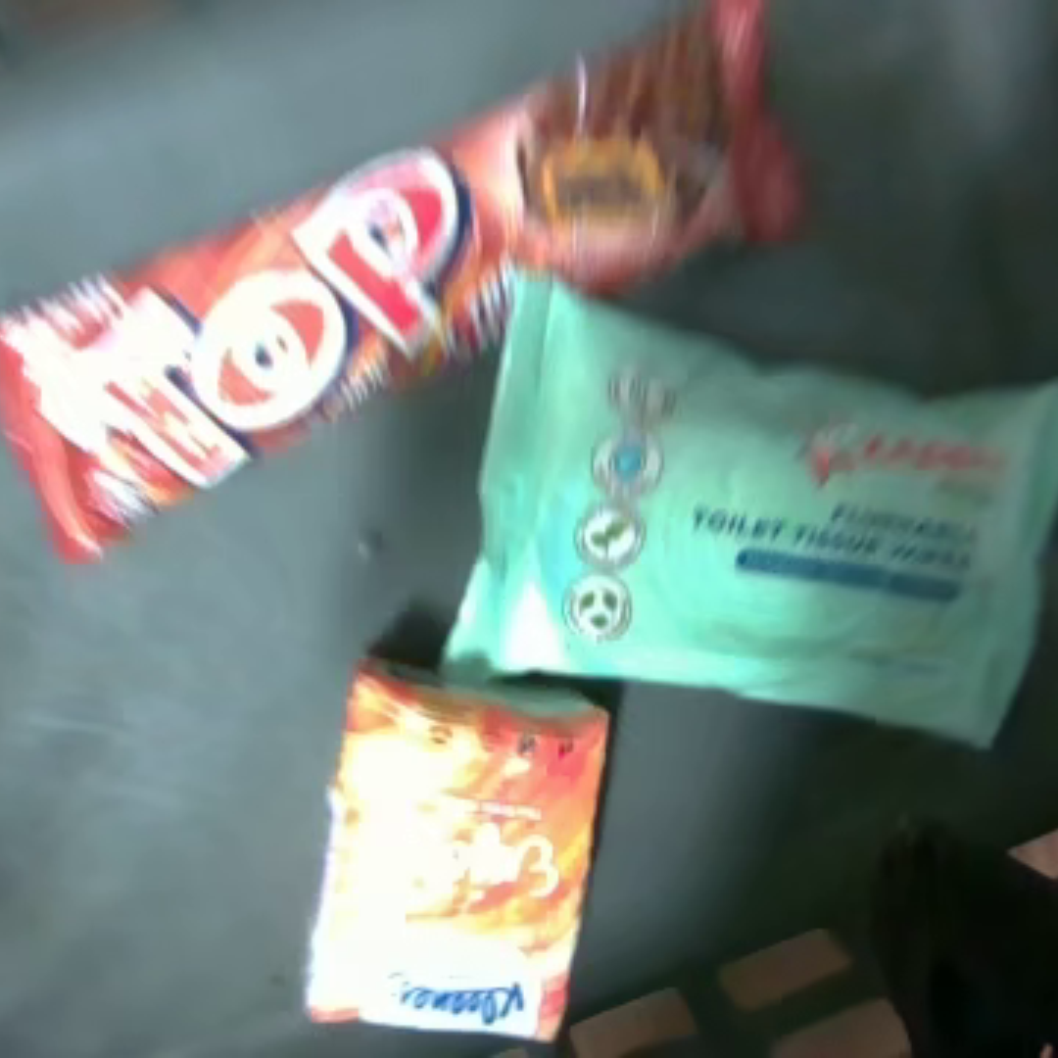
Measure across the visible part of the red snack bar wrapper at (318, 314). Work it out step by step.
Physical size ≈ 17.2 cm
Opposite edges: (16, 450), (764, 115)
Apparent size = √((764 - 16)² + (450 - 115)²) = 820 px
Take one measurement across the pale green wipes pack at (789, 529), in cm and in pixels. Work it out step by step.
Physical size ≈ 12.2 cm
Opposite edges: (483, 472), (1035, 575)
Apparent size = √((1035 - 483)² + (575 - 472)²) = 562 px
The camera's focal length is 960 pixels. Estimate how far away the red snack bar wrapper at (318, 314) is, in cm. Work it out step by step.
Distance = focal length · physical size / apparent size = 960 · 17.2 / 820 = 20.1 cm
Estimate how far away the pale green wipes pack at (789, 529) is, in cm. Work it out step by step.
Distance = focal length · physical size / apparent size = 960 · 12.2 / 562 = 20.8 cm
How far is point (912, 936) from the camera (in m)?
0.088
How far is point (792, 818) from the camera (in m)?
0.227
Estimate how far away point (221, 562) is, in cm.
21.1
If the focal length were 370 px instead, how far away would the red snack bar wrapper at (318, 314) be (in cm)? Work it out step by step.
Distance = focal length · physical size / apparent size = 370 · 17.2 / 820 = 7.8 cm
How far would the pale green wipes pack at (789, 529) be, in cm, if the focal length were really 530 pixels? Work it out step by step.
Distance = focal length · physical size / apparent size = 530 · 12.2 / 562 = 11.5 cm
